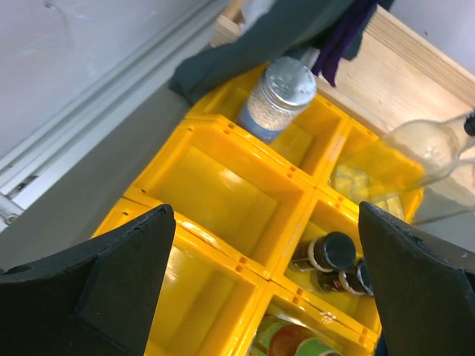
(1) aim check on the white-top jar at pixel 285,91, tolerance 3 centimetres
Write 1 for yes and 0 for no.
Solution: 0
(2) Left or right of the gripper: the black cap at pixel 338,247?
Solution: It's right for the black cap at pixel 338,247.
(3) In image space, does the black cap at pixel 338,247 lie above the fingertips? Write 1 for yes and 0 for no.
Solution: 0.
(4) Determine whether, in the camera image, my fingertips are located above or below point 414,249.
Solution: The fingertips appear above point 414,249 in the camera image.
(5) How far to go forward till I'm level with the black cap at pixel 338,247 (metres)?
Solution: Around 0.070 metres forward.
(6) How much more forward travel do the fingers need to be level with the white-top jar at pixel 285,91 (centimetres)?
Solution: Looks like 17.9 centimetres.
